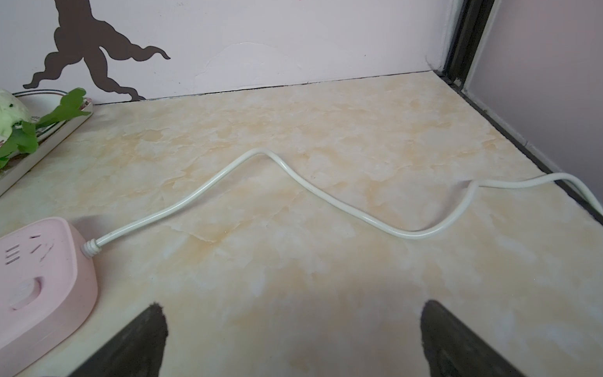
- What is the distance between point (x=108, y=227) and point (x=266, y=298), measured point to point, in metres?
- about 0.167 m
- Is it the case that point (x=187, y=29) is closer to the camera than point (x=435, y=354)?
- no
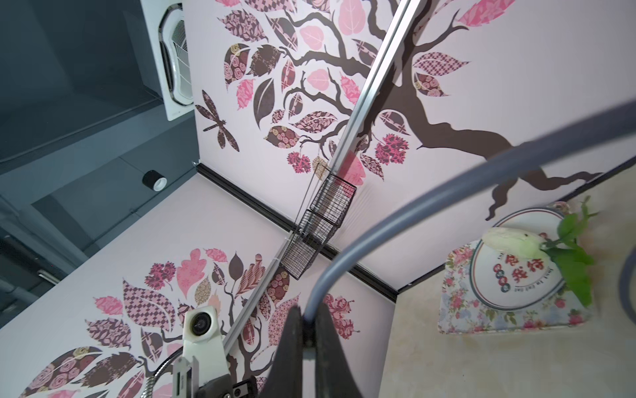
- What is the distance between point (x=197, y=257) and point (x=211, y=122), measured point to point, in metres?
- about 0.461 m
- Is it the case that point (x=203, y=328) is closer to the camera than point (x=468, y=162)?
- yes
